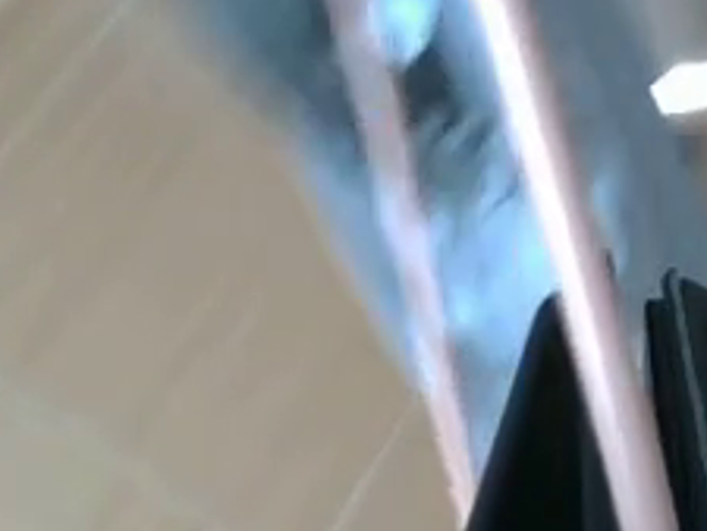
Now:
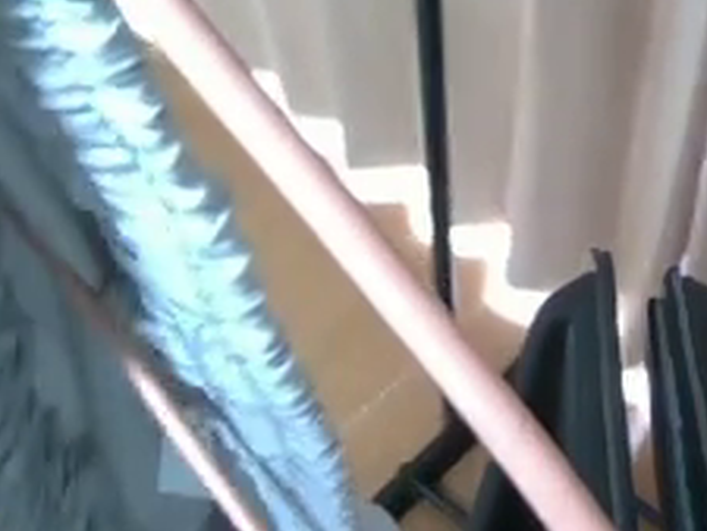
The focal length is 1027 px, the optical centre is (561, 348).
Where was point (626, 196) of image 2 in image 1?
out of view
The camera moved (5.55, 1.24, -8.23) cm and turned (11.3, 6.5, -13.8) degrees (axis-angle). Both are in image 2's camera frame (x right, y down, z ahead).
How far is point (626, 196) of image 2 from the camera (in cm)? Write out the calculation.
In image 1: out of view, so can't triangulate
Depth ≈ 114.1 cm
